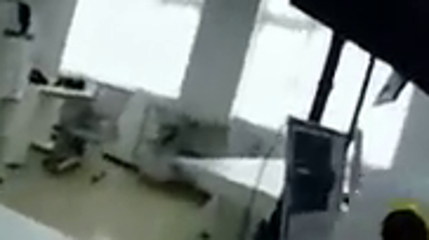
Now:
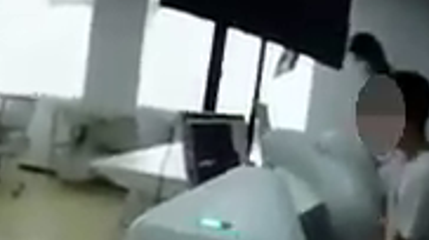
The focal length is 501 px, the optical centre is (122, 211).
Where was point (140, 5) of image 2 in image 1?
[247, 18]
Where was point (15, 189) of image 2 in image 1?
[95, 176]
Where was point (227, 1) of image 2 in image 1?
[353, 15]
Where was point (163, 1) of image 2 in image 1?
[288, 7]
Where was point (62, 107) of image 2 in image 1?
[156, 104]
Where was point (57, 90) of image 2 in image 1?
[153, 87]
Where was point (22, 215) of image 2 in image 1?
[99, 202]
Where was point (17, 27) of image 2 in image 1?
[124, 18]
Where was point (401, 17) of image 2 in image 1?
out of view
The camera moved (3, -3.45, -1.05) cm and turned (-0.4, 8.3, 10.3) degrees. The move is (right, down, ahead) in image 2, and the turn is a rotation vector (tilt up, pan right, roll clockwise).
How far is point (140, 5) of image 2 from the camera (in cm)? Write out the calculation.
In image 1: (247, 18)
Lens distortion: too large to triangulate
Depth by eye ≈ 489.6 cm
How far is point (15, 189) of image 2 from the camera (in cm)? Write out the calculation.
In image 1: (95, 176)
Lens distortion: small
Without the rotation = (95, 176) rotated by (0.4, -8.3, -10.3) degrees = (15, 184)
Disparity in y = 184 - 189 = -5 px, too small to triangulate
Depth by eye ≈ 474.9 cm
